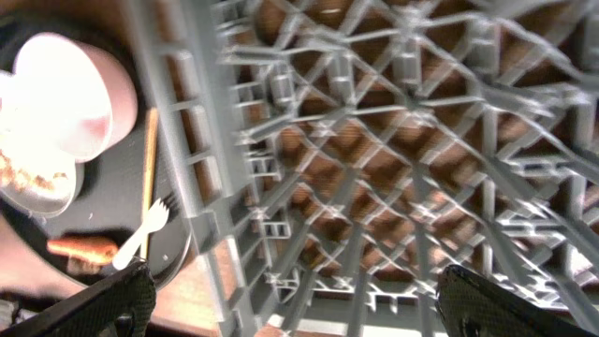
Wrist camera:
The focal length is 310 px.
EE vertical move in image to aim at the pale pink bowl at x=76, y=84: up
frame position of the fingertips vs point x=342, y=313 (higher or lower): higher
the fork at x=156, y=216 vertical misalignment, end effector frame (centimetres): 13 down
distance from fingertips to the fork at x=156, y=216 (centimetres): 31
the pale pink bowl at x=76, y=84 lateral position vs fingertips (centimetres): 25 to the left
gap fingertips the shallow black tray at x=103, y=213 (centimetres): 40
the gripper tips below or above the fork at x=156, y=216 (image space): below
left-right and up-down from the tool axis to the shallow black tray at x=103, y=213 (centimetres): 26 to the left; 15 down
